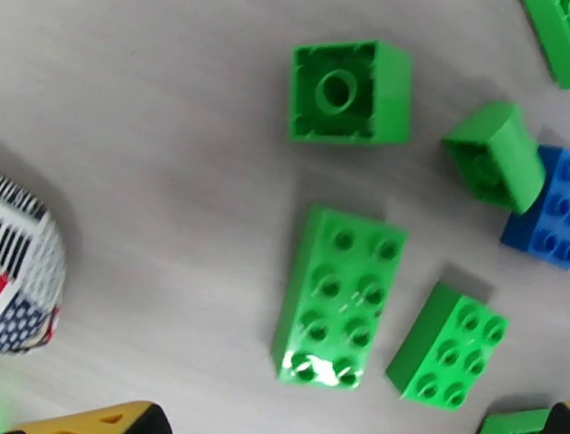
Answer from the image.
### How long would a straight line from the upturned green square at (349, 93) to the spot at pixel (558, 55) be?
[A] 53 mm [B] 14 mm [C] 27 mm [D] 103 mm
D

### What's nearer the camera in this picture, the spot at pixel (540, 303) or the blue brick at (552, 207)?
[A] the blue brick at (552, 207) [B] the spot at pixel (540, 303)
A

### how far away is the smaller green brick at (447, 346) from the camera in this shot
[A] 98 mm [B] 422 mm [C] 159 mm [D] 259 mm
C

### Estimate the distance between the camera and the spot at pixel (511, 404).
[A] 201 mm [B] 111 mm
A

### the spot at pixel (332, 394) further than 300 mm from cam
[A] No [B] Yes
A

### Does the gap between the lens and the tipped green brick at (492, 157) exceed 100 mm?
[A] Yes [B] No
A

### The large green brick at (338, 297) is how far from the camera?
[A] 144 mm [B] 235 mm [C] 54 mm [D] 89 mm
A

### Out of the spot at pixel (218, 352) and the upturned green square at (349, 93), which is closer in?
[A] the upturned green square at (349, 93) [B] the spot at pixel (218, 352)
A

